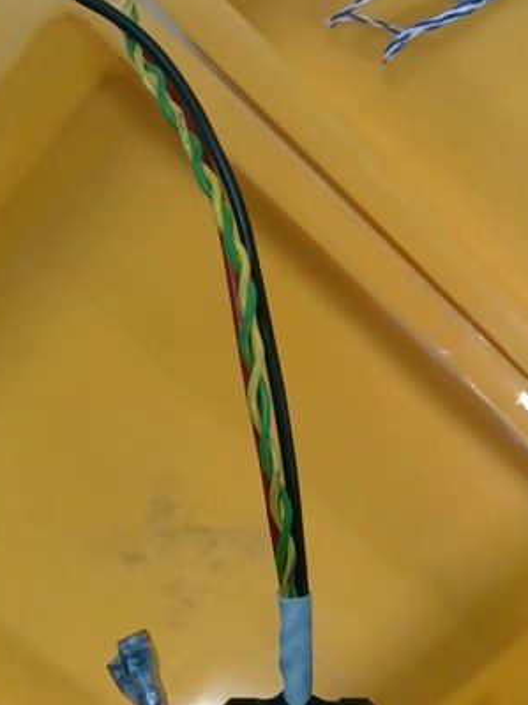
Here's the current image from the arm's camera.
how far away is the surface at (133,219) from the camera in this shot
[centimetres] Round it. Just the number.
29
How much distance separates the camera from the surface at (196,396)? [centimetres] Round it. Just the number.
30
the surface at (288,198) further than 13 cm from cam
yes
Is the surface at (495,340) at a shallower depth than the surface at (512,502)?
yes
is the surface at (225,299) closer than 50 cm to the camera
yes
If I'm looking through this camera, how far away is the surface at (403,460)? [centimetres] Round it. Just the number.
30
